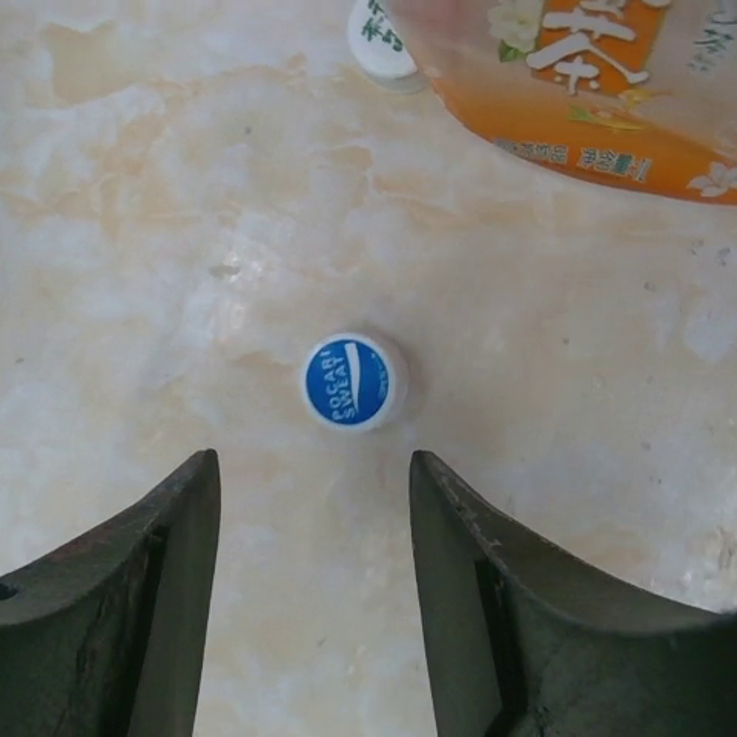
1. In this gripper-camera view, which is closer to the fingertips: the blue cap at (352,380) or the white cap at (381,52)?
The blue cap.
2. If the camera-carrying gripper advances 0.02m, do the fingertips travel past the point even with the squat orange bottle at (682,92)?
No.
3. The squat orange bottle at (682,92) is the target. Which way does the blue cap at (352,380) have to move in the image to reach it, right or left?
Right.
4. In this photo, which way must the blue cap at (352,380) travel vertically to reach the squat orange bottle at (682,92): up or down?
Up.
